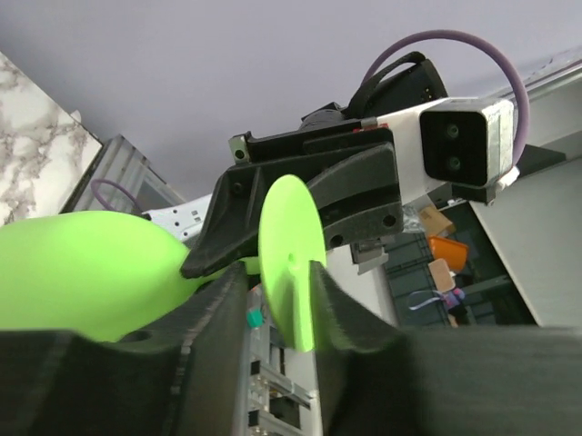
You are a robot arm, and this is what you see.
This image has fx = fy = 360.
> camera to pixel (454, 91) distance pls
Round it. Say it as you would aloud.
Sixty-six centimetres
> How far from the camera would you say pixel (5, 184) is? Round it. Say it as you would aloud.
Forty-seven centimetres
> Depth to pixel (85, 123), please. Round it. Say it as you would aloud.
Sixty-nine centimetres
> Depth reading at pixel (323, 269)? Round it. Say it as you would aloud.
Thirteen centimetres
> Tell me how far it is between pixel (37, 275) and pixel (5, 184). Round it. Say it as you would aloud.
Forty-three centimetres
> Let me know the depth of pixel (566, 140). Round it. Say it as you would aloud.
Two hundred forty-one centimetres
